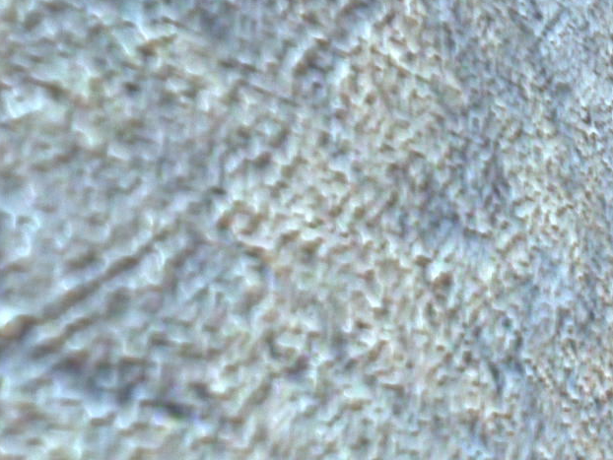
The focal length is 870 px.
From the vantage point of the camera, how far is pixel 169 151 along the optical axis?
0.28 m

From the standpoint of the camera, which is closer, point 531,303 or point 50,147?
point 50,147

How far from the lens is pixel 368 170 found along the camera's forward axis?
0.34 m

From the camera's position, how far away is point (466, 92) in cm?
39

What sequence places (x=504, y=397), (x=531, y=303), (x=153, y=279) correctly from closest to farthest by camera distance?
(x=153, y=279), (x=504, y=397), (x=531, y=303)

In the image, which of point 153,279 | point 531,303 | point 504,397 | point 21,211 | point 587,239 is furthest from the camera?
point 587,239

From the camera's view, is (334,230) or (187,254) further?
(334,230)

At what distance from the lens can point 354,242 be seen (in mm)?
322

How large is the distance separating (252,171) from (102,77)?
0.06m

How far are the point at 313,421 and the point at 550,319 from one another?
0.15m

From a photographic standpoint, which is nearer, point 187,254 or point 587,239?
point 187,254

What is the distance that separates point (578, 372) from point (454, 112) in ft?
0.43

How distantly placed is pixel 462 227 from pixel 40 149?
183 mm

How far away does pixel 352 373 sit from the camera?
304 mm

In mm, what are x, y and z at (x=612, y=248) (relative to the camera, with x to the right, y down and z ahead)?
(155, 10, 441)

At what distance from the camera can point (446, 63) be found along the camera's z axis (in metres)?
0.39

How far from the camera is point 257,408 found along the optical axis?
0.90 ft

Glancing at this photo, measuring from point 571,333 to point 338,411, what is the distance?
15 centimetres

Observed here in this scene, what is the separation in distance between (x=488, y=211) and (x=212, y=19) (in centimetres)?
15

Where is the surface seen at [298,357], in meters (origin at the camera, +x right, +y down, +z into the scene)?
(0.00, 0.04, 0.29)

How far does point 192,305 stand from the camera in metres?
0.27

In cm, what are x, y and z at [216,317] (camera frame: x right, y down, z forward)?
(-3, 3, 27)

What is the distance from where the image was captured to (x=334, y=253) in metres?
0.31
